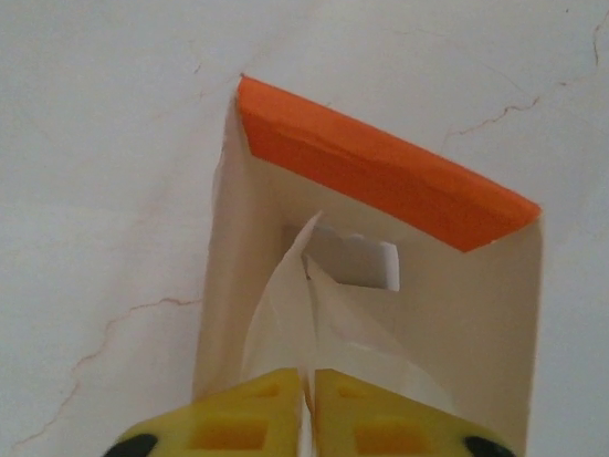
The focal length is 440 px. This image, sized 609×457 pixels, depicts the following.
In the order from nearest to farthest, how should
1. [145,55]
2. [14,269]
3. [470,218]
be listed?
[470,218]
[14,269]
[145,55]

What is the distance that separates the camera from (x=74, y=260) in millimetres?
182

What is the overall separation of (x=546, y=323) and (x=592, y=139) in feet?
0.335

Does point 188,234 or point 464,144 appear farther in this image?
point 464,144

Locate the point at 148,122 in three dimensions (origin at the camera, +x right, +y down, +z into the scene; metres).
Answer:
(-0.070, -0.048, 0.194)

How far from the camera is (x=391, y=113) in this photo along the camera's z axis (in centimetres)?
21.4

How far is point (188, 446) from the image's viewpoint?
61 mm

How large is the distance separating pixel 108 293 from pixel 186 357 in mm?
42

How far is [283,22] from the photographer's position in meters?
0.211

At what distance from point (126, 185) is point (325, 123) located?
0.145 meters

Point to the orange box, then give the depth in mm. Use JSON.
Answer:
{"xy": [385, 169], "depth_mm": 69}

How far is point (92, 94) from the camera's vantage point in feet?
0.630

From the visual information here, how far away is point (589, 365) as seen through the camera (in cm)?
21.3

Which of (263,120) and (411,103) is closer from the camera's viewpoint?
(263,120)

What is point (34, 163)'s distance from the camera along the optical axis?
0.184 meters

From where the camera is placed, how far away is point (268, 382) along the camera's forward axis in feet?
0.267

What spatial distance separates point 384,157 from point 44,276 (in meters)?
0.167

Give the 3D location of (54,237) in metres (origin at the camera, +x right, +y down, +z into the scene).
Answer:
(-0.105, 0.004, 0.182)
